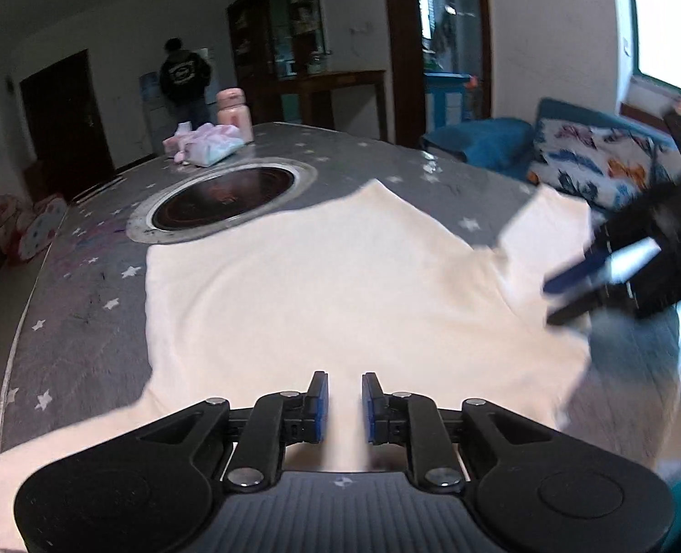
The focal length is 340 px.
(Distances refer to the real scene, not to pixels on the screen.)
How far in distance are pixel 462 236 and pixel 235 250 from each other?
0.228 metres

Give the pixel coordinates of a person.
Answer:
[183,79]

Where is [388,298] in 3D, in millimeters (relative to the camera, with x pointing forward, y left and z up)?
(249, -36, -16)

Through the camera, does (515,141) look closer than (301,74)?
Yes

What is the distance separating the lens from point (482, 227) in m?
0.332

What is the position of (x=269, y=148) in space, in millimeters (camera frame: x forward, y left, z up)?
(721, 162, 293)

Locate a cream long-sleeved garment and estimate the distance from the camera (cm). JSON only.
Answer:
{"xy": [324, 268], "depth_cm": 28.8}

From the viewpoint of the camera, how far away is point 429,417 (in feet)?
0.275

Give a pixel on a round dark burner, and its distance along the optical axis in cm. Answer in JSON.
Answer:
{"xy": [224, 198], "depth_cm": 49.0}

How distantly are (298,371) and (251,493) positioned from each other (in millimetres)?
138

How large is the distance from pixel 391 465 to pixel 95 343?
27.0 cm

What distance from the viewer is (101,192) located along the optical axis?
0.707 meters

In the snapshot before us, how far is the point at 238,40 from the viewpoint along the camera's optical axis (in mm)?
3810

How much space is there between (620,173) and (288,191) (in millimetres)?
1457

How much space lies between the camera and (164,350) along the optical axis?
22.3cm

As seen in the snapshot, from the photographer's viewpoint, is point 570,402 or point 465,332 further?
point 465,332

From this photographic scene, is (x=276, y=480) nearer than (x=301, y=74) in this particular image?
Yes

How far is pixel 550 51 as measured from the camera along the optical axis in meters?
1.253

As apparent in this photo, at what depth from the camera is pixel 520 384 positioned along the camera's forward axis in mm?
170

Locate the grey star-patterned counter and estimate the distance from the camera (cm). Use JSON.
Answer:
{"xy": [82, 268], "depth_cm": 37.0}

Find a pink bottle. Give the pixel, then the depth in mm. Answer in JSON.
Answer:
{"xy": [235, 114], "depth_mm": 733}

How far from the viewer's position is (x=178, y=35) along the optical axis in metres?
3.364
